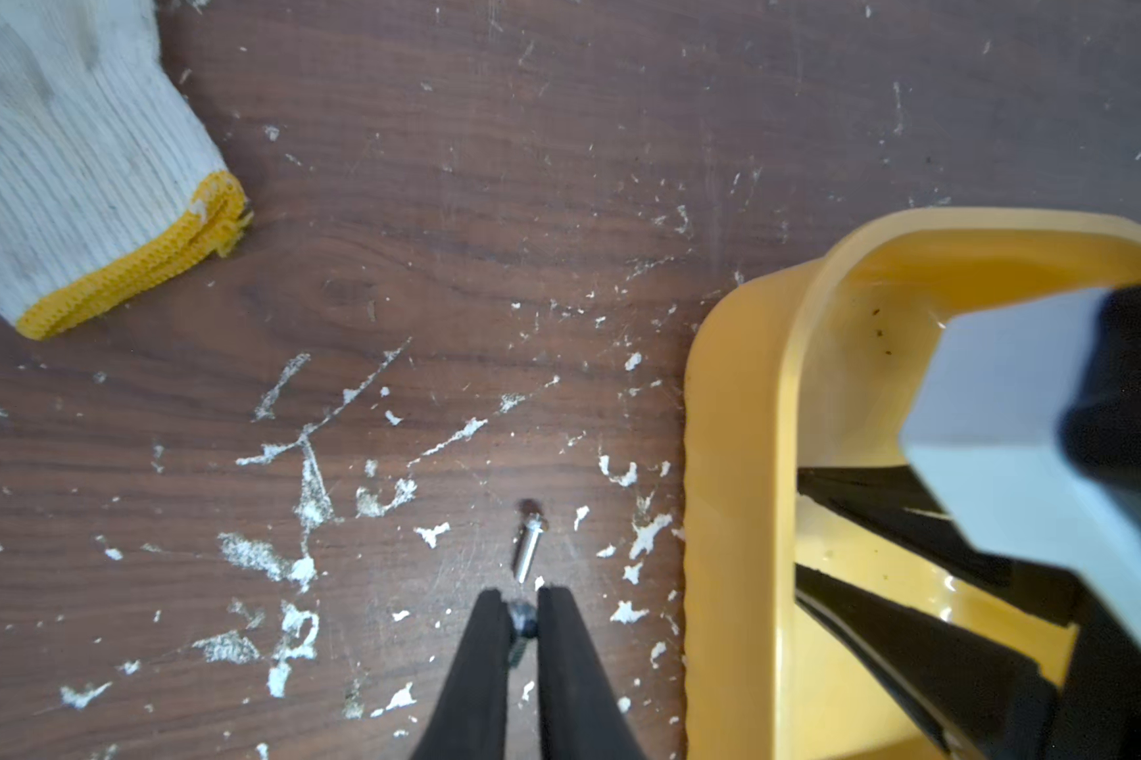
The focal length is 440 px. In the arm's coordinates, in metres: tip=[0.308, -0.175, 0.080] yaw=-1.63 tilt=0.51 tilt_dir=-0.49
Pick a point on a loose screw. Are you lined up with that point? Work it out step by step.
Loose screw: at (527, 545)
Where the gripper would land: (471, 505)
Gap right in the picture ≈ 0.020 m
Gap up in the picture ≈ -0.015 m
Picture right, in the arm's axes = (cos(yaw), sin(yaw)) = (cos(-1.63), sin(-1.63)) = (-0.059, -0.998)
Picture up, in the arm's axes = (-sin(yaw), cos(yaw)) = (0.998, -0.059)
Move = gap right × picture right + gap up × picture up = 0.020 × (-0.059, -0.998) + (-0.015) × (0.998, -0.059) = (-0.016, -0.019) m
Target = tip + move = (0.308, -0.175) + (-0.016, -0.019) = (0.292, -0.194) m
Distance to move = √((-0.016)² + (-0.019)²) = 0.025 m
Lined up (within 0.02 m)? 0.025 ≥ 0.02, so no
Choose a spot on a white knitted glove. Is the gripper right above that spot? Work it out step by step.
White knitted glove: at (35, 141)
Where the gripper would land: (471, 505)
Gap right in the picture ≈ -0.125 m
Gap up in the picture ≈ 0.109 m
Picture right, in the arm's axes = (cos(yaw), sin(yaw)) = (cos(-1.63), sin(-1.63)) = (-0.059, -0.998)
Picture up, in the arm's axes = (-sin(yaw), cos(yaw)) = (0.998, -0.059)
Move = gap right × picture right + gap up × picture up = -0.125 × (-0.059, -0.998) + 0.109 × (0.998, -0.059) = (0.116, 0.118) m
Target = tip + move = (0.308, -0.175) + (0.116, 0.118) = (0.424, -0.057) m
Distance to move = √(0.116² + 0.118²) = 0.165 m
Lined up (within 0.02 m)? 0.165 ≥ 0.02, so no
